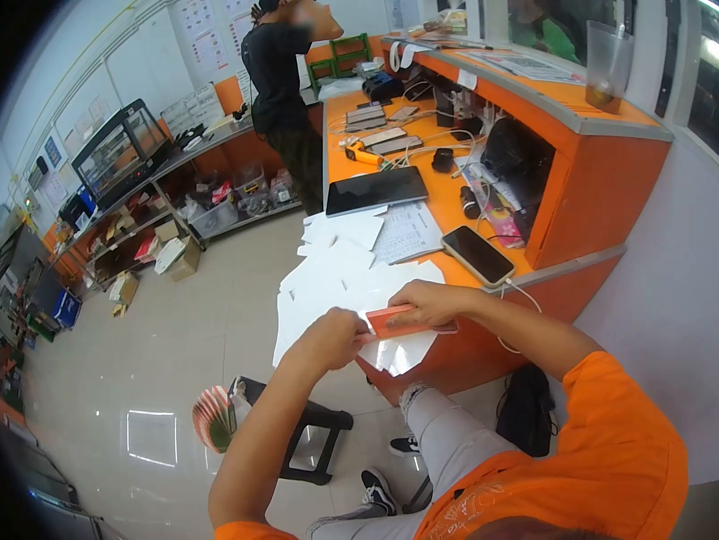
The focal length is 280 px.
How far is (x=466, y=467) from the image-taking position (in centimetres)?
45.8

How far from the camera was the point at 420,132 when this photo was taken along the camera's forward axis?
86.7 centimetres

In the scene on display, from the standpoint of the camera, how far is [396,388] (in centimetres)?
78.4

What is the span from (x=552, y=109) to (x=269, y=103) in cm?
115.0

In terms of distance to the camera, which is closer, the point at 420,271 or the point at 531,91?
the point at 531,91

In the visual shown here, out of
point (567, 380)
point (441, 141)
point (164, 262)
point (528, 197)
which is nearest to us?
point (567, 380)

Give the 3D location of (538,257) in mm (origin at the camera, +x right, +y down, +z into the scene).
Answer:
(331, -25, 435)

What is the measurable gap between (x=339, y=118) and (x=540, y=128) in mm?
990

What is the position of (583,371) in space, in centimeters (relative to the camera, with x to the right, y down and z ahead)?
(28.9, 13.5, 25.4)

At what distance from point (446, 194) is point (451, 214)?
0.077 m

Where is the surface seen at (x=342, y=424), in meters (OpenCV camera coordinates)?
(-0.088, 0.661, 1.051)

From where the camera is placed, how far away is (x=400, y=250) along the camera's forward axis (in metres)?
0.552

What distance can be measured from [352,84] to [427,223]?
1383 millimetres

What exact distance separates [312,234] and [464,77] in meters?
0.511

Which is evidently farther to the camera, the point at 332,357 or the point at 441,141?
the point at 441,141

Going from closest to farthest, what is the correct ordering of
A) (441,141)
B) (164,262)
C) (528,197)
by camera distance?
(528,197), (441,141), (164,262)

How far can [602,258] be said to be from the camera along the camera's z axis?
45.3 centimetres

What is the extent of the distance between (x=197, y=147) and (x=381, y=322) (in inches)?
82.38

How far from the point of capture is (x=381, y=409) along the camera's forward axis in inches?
44.26

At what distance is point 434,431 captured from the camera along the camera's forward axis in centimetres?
57.0

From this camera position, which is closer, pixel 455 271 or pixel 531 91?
pixel 531 91

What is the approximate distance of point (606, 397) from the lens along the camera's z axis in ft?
0.626

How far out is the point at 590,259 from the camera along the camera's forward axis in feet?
1.486
